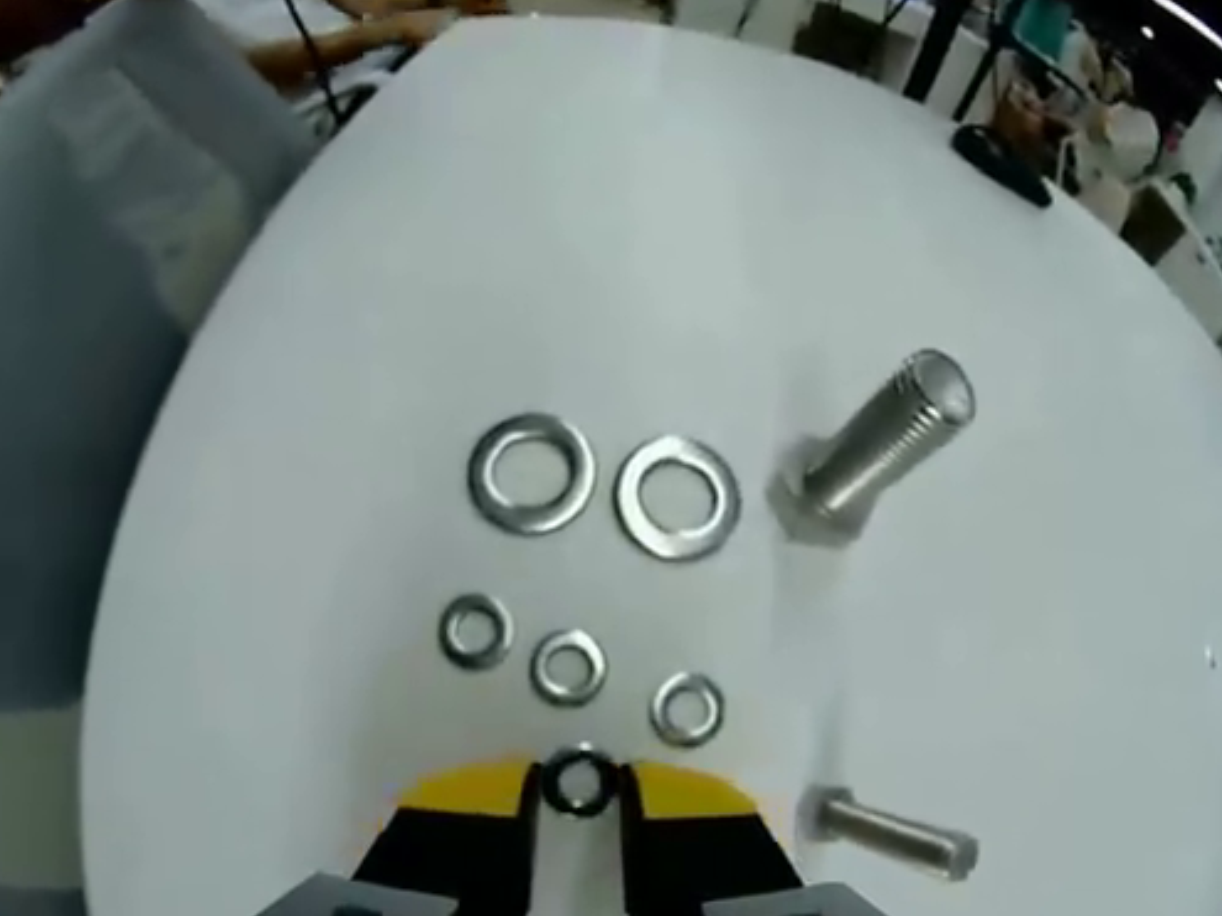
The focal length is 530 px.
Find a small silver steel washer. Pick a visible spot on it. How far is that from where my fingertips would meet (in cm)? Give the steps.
Where the fingertips would meet: at (575, 776), depth ≈ 12.5 cm
Small silver steel washer: at (467, 606), depth ≈ 13.3 cm
Forward = object depth - fingertip depth = 13.3 - 12.5 = 0.8 cm
Right of the fingertips ≈ -2.8 cm
Down from the fingertips ≈ -4.4 cm
Total distance = √(forward² + right² + down²) = √(0.8² + (-2.8)² + (-4.4)²) = 5.3 cm
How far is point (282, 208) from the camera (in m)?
0.188
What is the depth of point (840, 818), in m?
0.105
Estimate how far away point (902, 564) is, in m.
0.137
